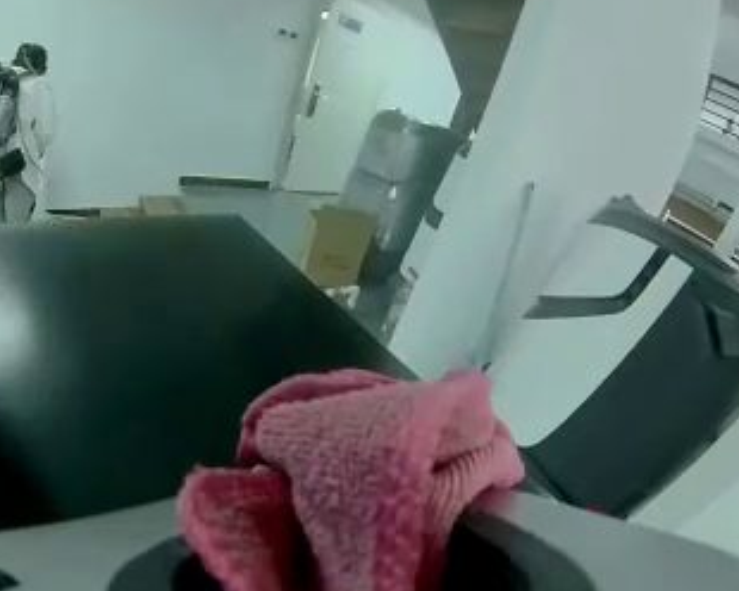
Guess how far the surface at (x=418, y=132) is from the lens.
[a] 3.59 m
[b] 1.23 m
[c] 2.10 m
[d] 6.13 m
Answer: [c]
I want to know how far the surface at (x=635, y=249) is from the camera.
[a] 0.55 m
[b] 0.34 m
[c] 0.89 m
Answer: [c]
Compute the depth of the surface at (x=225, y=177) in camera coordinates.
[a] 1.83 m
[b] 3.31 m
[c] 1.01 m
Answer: [b]
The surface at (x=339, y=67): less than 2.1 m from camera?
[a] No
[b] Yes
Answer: [a]
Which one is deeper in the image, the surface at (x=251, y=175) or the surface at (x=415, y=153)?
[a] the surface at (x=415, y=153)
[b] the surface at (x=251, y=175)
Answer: [b]
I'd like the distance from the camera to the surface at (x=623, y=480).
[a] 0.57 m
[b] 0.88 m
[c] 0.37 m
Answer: [b]
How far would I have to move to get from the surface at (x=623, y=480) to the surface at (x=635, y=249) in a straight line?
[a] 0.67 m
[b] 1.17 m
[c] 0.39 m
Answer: [a]
